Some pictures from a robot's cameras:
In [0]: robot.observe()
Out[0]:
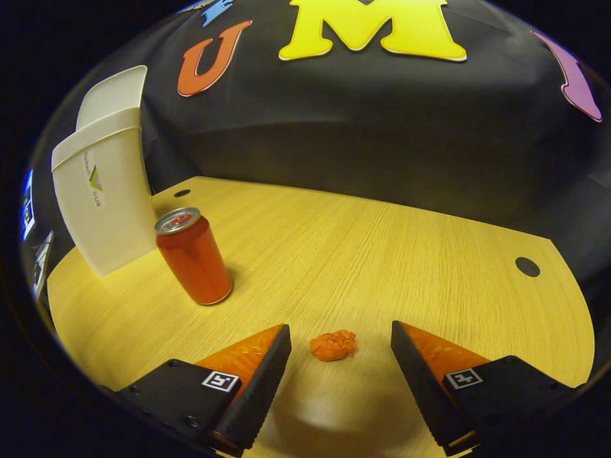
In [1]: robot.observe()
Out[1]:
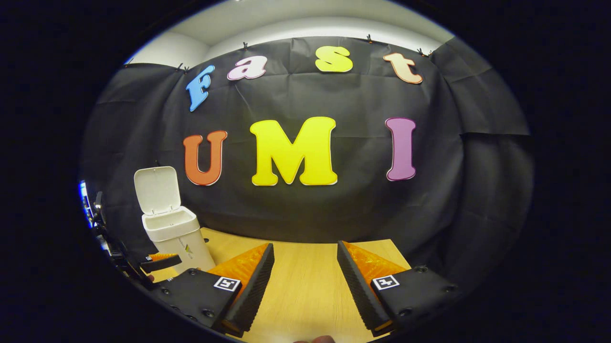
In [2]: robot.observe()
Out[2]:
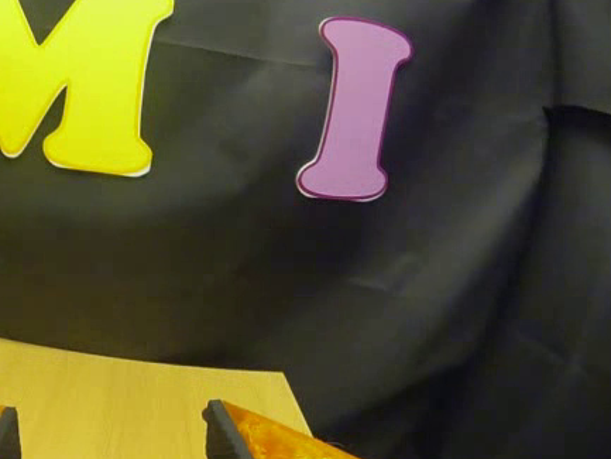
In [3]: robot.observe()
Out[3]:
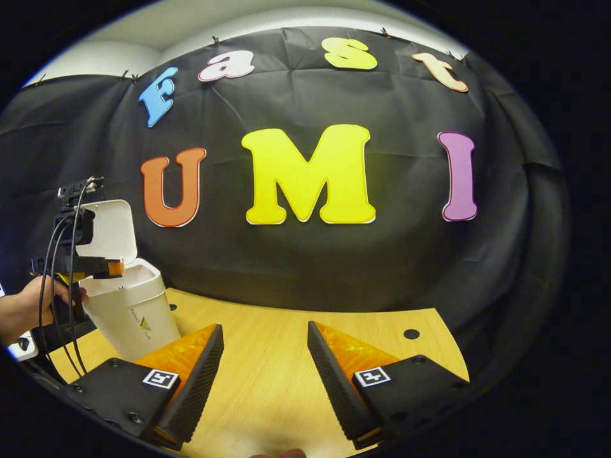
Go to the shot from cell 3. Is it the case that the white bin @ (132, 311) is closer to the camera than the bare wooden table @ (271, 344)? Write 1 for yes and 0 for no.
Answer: 1
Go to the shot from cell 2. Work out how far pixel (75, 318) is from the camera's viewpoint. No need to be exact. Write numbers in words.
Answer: Twenty-five inches.
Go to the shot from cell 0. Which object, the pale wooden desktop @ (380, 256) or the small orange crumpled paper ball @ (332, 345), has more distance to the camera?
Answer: The pale wooden desktop.
